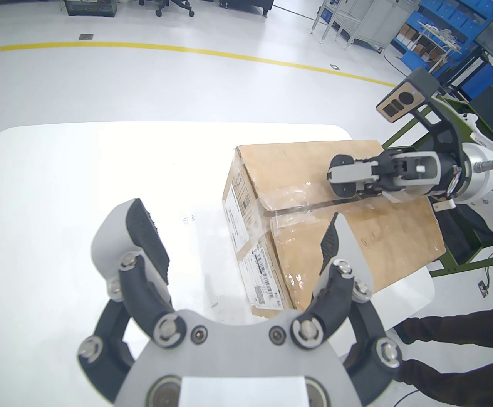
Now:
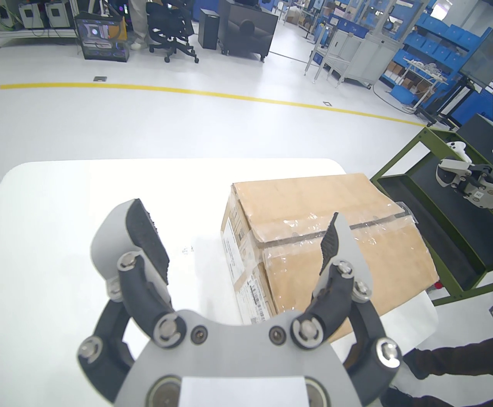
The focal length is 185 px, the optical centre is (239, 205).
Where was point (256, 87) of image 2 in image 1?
[258, 46]
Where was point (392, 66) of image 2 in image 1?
[405, 30]
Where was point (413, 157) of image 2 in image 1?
[422, 130]
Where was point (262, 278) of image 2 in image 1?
[269, 248]
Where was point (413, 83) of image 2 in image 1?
[426, 50]
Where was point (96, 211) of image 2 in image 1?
[89, 178]
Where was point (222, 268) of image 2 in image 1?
[224, 237]
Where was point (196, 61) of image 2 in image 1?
[191, 15]
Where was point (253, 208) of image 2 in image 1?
[260, 174]
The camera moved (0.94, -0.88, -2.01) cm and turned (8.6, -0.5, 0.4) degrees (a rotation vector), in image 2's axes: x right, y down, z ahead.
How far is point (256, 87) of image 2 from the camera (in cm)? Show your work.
Match in image 1: (258, 46)
Lens distortion: too large to triangulate
Depth: about 245.5 cm
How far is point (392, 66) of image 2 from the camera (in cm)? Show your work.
Match in image 1: (405, 30)
Lens distortion: too large to triangulate
Depth: about 394.6 cm
